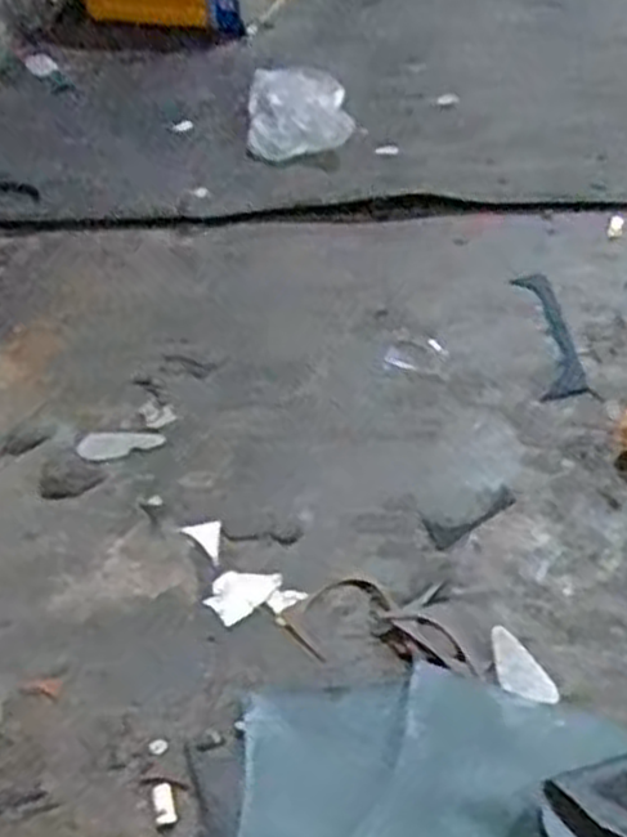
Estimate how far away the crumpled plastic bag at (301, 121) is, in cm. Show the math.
Edges: (248, 123), (355, 123)
True size ≈ 13.0 cm
Size in pixels = 355 - 248 = 107 px
Focal length ≈ 1010 px
Depth = focal length * true size / size in pixels = 1010 * 13.0 / 107 = 122.7 cm
